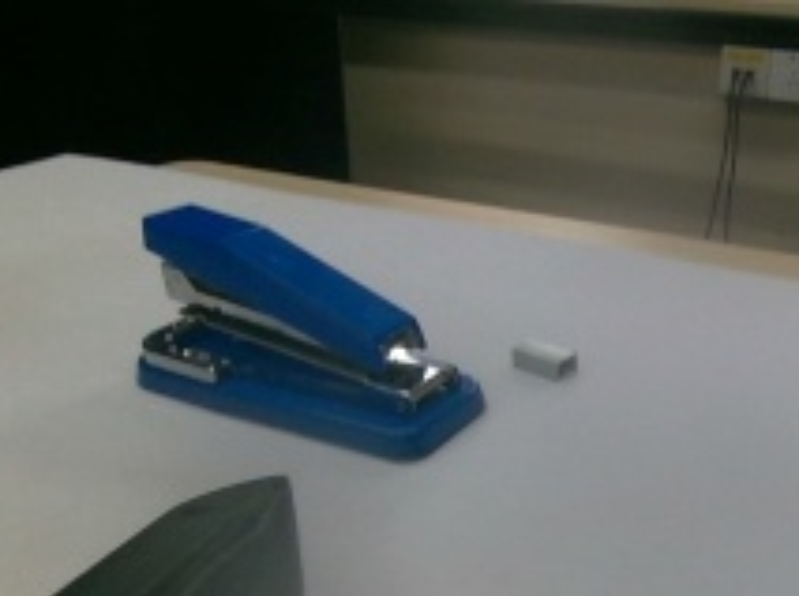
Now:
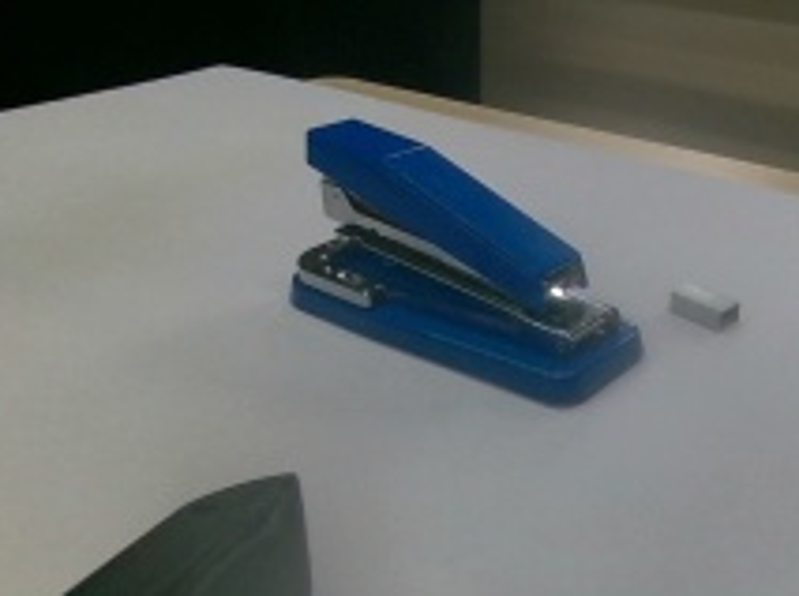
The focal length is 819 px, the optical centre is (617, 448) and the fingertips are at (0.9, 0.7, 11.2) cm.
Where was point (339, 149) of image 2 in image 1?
[178, 233]
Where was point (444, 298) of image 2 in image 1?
[289, 368]
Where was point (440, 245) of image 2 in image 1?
[282, 318]
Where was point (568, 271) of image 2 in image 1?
[406, 335]
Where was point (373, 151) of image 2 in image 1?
[211, 234]
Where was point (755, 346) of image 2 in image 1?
[597, 393]
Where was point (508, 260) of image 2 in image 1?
[344, 328]
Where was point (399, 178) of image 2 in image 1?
[237, 257]
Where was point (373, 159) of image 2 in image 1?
[211, 241]
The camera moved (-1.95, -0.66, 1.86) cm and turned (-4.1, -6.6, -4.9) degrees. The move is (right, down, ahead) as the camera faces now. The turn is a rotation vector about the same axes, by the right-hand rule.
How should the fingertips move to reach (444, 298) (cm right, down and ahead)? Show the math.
Match in image 1: (289, 368)
Lens distortion: small
With the camera's turn undone = (289, 368) rotated by (4.1, 6.6, 4.9) degrees = (401, 289)
Disparity in x = 401 - 444 = -43 px
Pixels from centre = 401 - 617 = -216 px
Depth = (focal length * move right - pixels from centre * move ahead) / disparity = (819 * (-1.95) - (-216) * 1.86) / (-43) = (-1597.05 - (-401.76)) / (-43) = -1195.29 / (-43) = 27.8 cm
Right of the camera = (x - centre x) * depth / focal length = (444 - 617) * 27.8 / 819 = -5.9 cm
Down from the camera = (y - centre y) * depth / focal length = (298 - 448) * 27.8 / 819 = -5.1 cm
From the fingertips = (right, down, depth) - fingertips = (-5.9, -5.1, 27.8) - (0.9, 0.7, 11.2) = (-6.8, -5.8, 16.6) cm
Between the fingers? no
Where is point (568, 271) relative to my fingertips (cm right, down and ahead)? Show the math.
Match in image 1: (406, 335)
Lens distortion: small
With the camera's turn undone = (406, 335) rotated by (4.1, 6.6, 4.9) degrees = (515, 264)
Disparity in x = 515 - 568 = -53 px
Pixels from centre = 515 - 617 = -102 px
Depth = (focal length * move right - pixels from centre * move ahead) / disparity = (819 * (-1.95) - (-102) * 1.86) / (-53) = (-1597.05 - (-189.72)) / (-53) = -1407.33 / (-53) = 26.6 cm
Right of the camera = (x - centre x) * depth / focal length = (568 - 617) * 26.6 / 819 = -1.6 cm
Down from the camera = (y - centre y) * depth / focal length = (271 - 448) * 26.6 / 819 = -5.7 cm
From the fingertips = (right, down, depth) - fingertips = (-1.6, -5.7, 26.6) - (0.9, 0.7, 11.2) = (-2.5, -6.4, 15.4) cm
Between the fingers? no
